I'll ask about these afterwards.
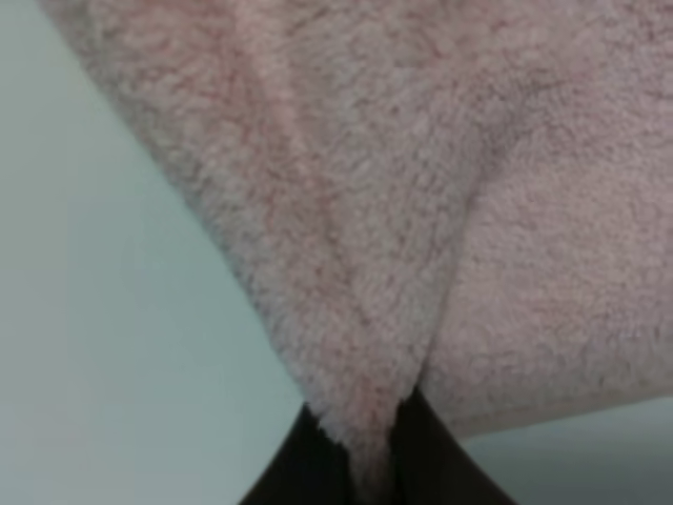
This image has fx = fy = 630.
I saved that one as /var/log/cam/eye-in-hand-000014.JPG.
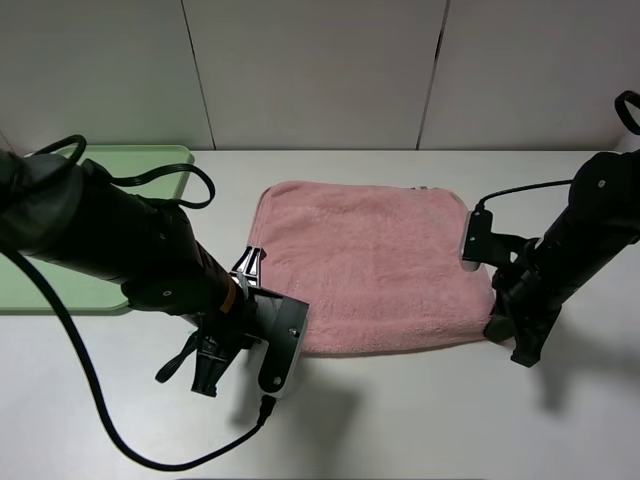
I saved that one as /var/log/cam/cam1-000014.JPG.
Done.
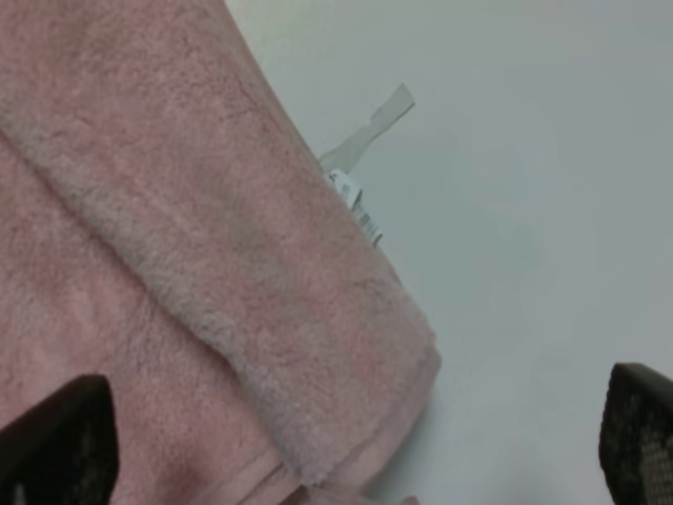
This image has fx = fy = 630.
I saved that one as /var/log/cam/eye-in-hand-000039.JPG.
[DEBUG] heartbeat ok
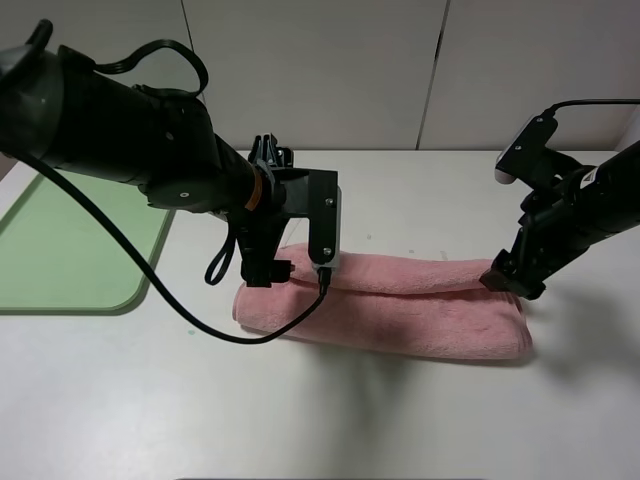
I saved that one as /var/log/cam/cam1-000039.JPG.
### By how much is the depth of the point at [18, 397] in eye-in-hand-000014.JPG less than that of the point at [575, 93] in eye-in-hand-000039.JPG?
0.098 m

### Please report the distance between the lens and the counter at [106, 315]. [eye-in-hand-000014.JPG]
about 0.117 m

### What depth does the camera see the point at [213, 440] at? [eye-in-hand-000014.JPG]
about 0.123 m

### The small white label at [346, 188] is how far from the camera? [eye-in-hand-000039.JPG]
about 0.204 m

